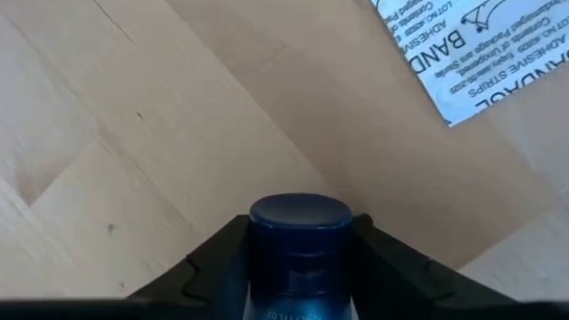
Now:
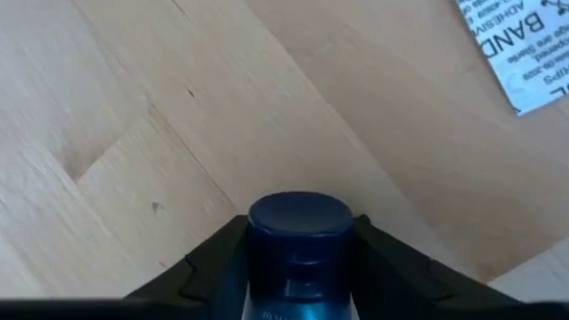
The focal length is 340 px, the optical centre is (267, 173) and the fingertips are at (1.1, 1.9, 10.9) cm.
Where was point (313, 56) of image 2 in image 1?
[255, 75]
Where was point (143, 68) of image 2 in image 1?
[90, 91]
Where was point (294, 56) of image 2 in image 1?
[237, 76]
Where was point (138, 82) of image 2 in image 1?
[86, 104]
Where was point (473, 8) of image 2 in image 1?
[400, 27]
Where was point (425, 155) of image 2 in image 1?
[367, 168]
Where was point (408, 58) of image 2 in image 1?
[344, 76]
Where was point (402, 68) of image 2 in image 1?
[339, 85]
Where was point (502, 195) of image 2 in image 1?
[441, 203]
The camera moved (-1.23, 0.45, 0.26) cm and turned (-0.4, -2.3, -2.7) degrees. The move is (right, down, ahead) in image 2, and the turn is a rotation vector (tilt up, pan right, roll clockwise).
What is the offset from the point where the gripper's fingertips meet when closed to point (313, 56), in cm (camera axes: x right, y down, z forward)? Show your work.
Match in image 1: (255, 75)
Lens distortion: small
Without the rotation = (255, 75) rotated by (0.4, 2.3, 2.7) degrees = (273, 72)
Shift in x = 273 − 313 = -40 px
Pixels from centre = 273 − 267 = 6 px
Depth = (focal length × move right − pixels from centre × move ahead) ÷ shift = (340 × (-1.23) − 6 × 0.26) ÷ (-40) = (-418.2 − 1.56) ÷ (-40) = -419.76 ÷ (-40) = 10.5 cm
Right of the camera = (x − centre x) × depth ÷ focal length = (313 − 267) × 10.5 ÷ 340 = 1.4 cm
Down from the camera = (y − centre y) × depth ÷ focal length = (56 − 173) × 10.5 ÷ 340 = -3.6 cm
Offset = (right, down, depth) − fingertips = (1.4, -3.6, 10.5) − (1.1, 1.9, 10.9) = (0.3, -5.5, -0.4) cm
If I closed now, would that point be between the fingertips? no
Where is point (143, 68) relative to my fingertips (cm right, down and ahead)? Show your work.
Match in image 1: (90, 91)
Lens distortion: small
Without the rotation = (90, 91) rotated by (0.4, 2.3, 2.7) degrees = (111, 82)
Shift in x = 111 − 143 = -32 px
Pixels from centre = 111 − 267 = -156 px
Depth = (focal length × move right − pixels from centre × move ahead) ÷ shift = (340 × (-1.23) − (-156) × 0.26) ÷ (-32) = (-418.2 − (-40.56)) ÷ (-32) = -377.64 ÷ (-32) = 11.8 cm
Right of the camera = (x − centre x) × depth ÷ focal length = (143 − 267) × 11.8 ÷ 340 = -4.3 cm
Down from the camera = (y − centre y) × depth ÷ focal length = (68 − 173) × 11.8 ÷ 340 = -3.6 cm
Offset = (right, down, depth) − fingertips = (-4.3, -3.6, 11.8) − (1.1, 1.9, 10.9) = (-5.4, -5.5, 0.9) cm
If I closed now, would that point be between the fingertips? no
